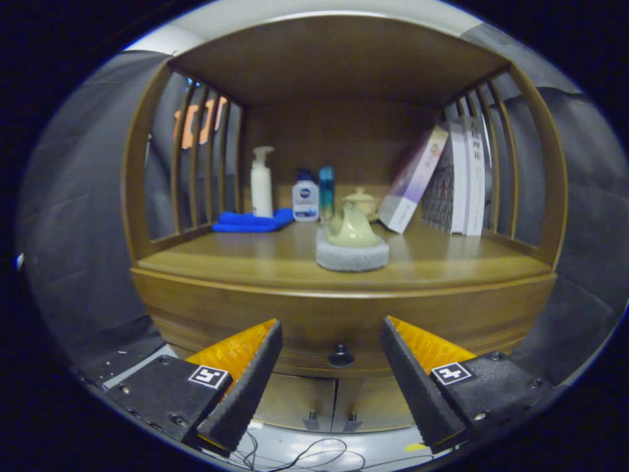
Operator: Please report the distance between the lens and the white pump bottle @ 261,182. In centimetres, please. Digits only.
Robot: 45.2
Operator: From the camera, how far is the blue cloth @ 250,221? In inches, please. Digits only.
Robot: 15.6
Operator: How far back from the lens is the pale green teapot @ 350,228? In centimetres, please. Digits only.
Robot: 20.2
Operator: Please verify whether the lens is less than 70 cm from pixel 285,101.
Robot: Yes
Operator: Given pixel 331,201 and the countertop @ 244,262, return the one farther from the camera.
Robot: pixel 331,201
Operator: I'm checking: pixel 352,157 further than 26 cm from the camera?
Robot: Yes
